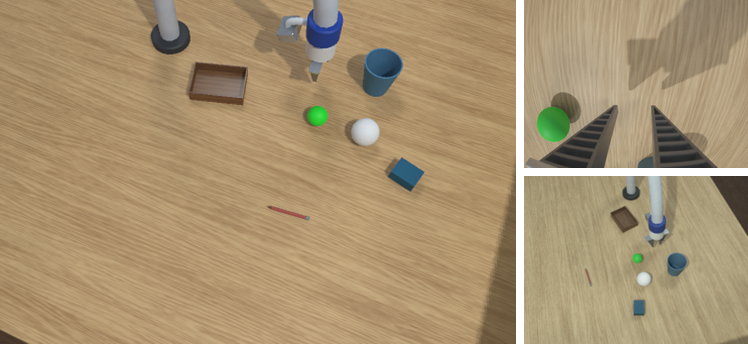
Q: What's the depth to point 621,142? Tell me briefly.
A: Point 621,142 sits about 6.6 inches away.
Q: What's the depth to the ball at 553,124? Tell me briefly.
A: The ball at 553,124 sits about 4.6 inches away.
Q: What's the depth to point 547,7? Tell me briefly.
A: Point 547,7 sits about 4.2 inches away.
